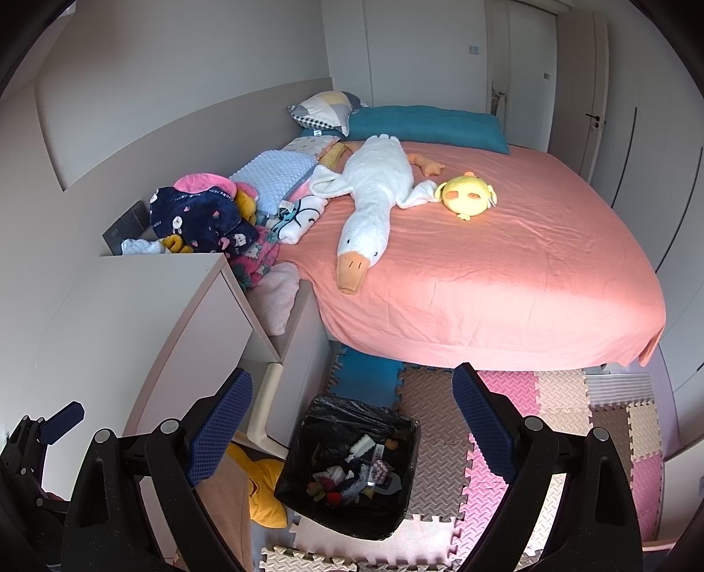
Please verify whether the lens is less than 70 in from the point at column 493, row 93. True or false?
False.

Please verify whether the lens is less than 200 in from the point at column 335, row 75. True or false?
True.

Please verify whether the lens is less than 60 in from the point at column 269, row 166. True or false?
True.

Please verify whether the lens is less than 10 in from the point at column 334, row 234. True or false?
False.

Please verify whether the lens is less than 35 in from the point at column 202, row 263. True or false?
True.

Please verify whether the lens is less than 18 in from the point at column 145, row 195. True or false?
False.

